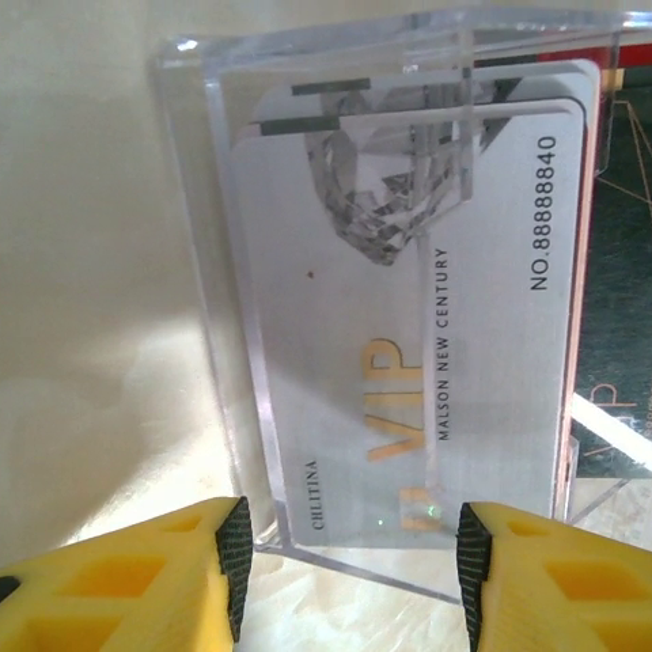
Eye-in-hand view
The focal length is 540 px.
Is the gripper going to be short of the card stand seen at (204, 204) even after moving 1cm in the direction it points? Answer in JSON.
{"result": true}
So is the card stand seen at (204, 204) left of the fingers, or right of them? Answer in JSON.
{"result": "left"}
